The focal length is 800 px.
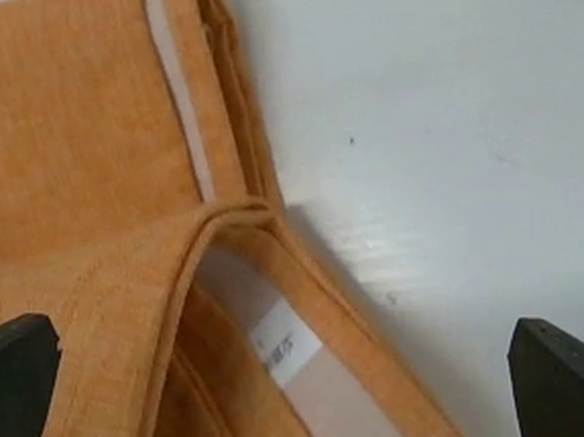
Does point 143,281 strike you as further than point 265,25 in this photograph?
No

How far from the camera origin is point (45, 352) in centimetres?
14.8

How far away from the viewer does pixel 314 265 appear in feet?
1.029

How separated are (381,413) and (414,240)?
0.072 meters

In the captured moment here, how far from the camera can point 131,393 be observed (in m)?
0.259

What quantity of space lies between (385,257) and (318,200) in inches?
1.45

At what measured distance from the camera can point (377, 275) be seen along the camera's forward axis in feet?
1.070

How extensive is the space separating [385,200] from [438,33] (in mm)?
72

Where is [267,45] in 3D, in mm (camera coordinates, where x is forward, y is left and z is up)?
(345, 10, 74)

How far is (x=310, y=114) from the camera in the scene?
0.338 metres

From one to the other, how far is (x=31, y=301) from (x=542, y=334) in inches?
8.02

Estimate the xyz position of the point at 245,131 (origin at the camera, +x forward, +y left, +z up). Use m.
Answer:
(0.337, 0.020, 0.037)

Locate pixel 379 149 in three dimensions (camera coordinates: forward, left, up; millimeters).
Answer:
(330, -36, 28)

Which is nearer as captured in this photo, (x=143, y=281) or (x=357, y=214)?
(x=143, y=281)

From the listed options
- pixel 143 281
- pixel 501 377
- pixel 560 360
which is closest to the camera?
pixel 560 360

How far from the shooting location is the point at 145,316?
10.50 inches

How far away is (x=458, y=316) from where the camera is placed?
31.7cm

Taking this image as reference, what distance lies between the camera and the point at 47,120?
14.03 inches

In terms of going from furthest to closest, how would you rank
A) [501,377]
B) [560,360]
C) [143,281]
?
[501,377], [143,281], [560,360]

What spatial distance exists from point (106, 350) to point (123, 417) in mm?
23

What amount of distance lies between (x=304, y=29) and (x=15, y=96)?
13.3cm

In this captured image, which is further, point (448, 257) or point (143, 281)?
point (448, 257)

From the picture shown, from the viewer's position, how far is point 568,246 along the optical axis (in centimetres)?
30.8
